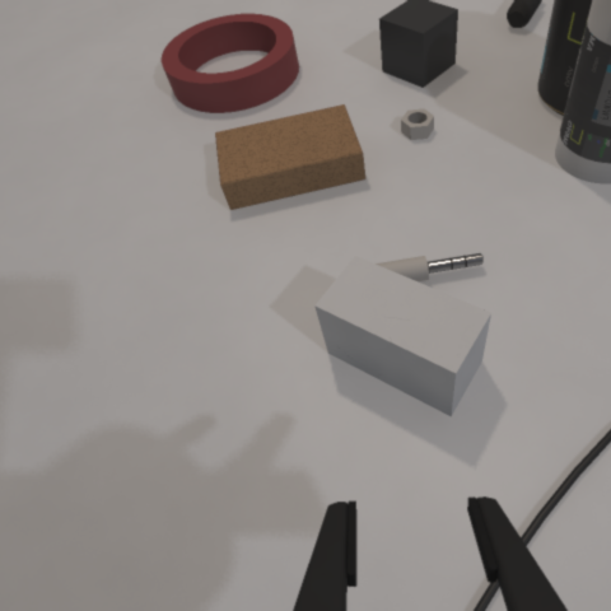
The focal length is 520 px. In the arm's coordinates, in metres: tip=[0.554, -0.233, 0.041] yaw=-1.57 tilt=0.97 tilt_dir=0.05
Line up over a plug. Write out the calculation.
Plug: pixel (425, 269)
Spot straight below the gripper: (415, 570)
Offset right in the image ≈ 0.018 m
Offset up in the image ≈ 0.137 m
Image right, in the arm's axes = (cos(yaw), sin(yaw)) = (cos(-1.57), sin(-1.57)) = (0.001, -1.000)
Image up, in the arm's axes = (-sin(yaw), cos(yaw)) = (1.000, 0.001)
Move = offset right · image right + offset up · image up = 0.018 · (0.001, -1.000) + 0.137 · (1.000, 0.001) = (0.137, -0.018) m
Target = tip + move = (0.554, -0.233) + (0.137, -0.018) = (0.691, -0.251) m
Length of the move = √(0.137² + (-0.018)²) = 0.138 m
Lined up before moving (within 0.02 m)? 0.138 ≥ 0.02, so no
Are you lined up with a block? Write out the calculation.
Block: pixel (404, 332)
Spot straight below the gripper: (415, 570)
Offset right in the image ≈ 0.003 m
Offset up in the image ≈ 0.080 m
Image right, in the arm's axes = (cos(yaw), sin(yaw)) = (cos(-1.57), sin(-1.57)) = (0.001, -1.000)
Image up, in the arm's axes = (-sin(yaw), cos(yaw)) = (1.000, 0.001)
Move = offset right · image right + offset up · image up = 0.003 · (0.001, -1.000) + 0.080 · (1.000, 0.001) = (0.080, -0.003) m
Target = tip + move = (0.554, -0.233) + (0.080, -0.003) = (0.634, -0.236) m
Length of the move = √(0.080² + (-0.003)²) = 0.080 m
Lined up (within 0.02 m)? 0.080 ≥ 0.02, so no
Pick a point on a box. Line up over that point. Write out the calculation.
Box: pixel (288, 157)
Spot straight below the gripper: (415, 570)
Offset right in the image ≈ -0.057 m
Offset up in the image ≈ 0.224 m
Image right, in the arm's axes = (cos(yaw), sin(yaw)) = (cos(-1.57), sin(-1.57)) = (0.001, -1.000)
Image up, in the arm's axes = (-sin(yaw), cos(yaw)) = (1.000, 0.001)
Move = offset right · image right + offset up · image up = -0.057 · (0.001, -1.000) + 0.224 · (1.000, 0.001) = (0.224, 0.057) m
Target = tip + move = (0.554, -0.233) + (0.224, 0.057) = (0.778, -0.176) m
Length of the move = √(0.224² + 0.057²) = 0.231 m
Lined up before moving (within 0.02 m)? 0.231 ≥ 0.02, so no
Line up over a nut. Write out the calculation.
Nut: pixel (418, 124)
Spot straight below the gripper: (415, 570)
Offset right in the image ≈ 0.025 m
Offset up in the image ≈ 0.261 m
Image right, in the arm's axes = (cos(yaw), sin(yaw)) = (cos(-1.57), sin(-1.57)) = (0.001, -1.000)
Image up, in the arm's axes = (-sin(yaw), cos(yaw)) = (1.000, 0.001)
Move = offset right · image right + offset up · image up = 0.025 · (0.001, -1.000) + 0.261 · (1.000, 0.001) = (0.261, -0.025) m
Target = tip + move = (0.554, -0.233) + (0.261, -0.025) = (0.815, -0.258) m
Length of the move = √(0.261² + (-0.025)²) = 0.262 m
Lined up before moving (within 0.02 m)? 0.262 ≥ 0.02, so no
